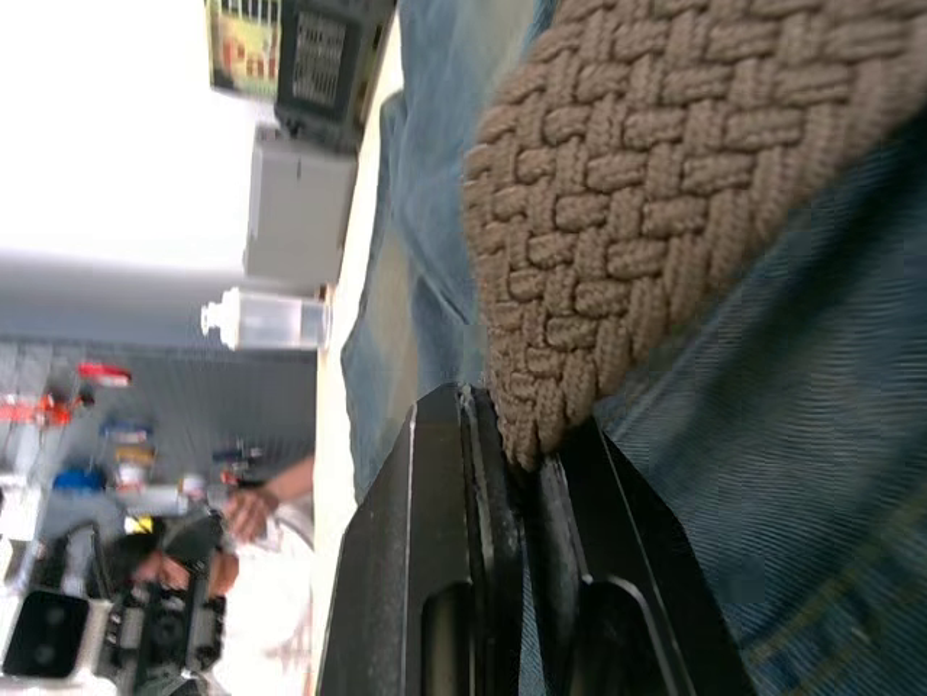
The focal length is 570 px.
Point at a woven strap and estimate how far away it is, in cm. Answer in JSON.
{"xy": [645, 155], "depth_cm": 6.1}
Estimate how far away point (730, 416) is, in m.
0.12
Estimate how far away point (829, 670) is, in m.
0.10
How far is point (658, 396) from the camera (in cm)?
13.3
